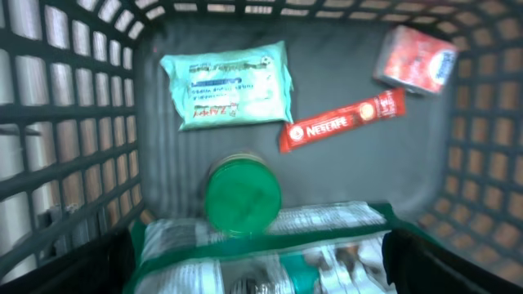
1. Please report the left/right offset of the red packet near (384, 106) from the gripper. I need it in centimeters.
right: 13.8 centimeters
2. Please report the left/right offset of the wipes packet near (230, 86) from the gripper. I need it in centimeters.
left: 3.2 centimeters
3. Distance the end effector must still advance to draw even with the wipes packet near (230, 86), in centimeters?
19.1 centimeters
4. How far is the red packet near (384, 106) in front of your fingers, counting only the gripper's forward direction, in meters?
0.218 meters
